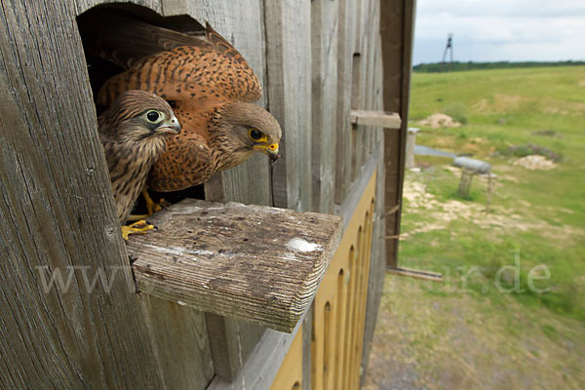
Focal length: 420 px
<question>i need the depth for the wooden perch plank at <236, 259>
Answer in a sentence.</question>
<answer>From where the picture was taken, the wooden perch plank at <236, 259> is about 420mm away.</answer>
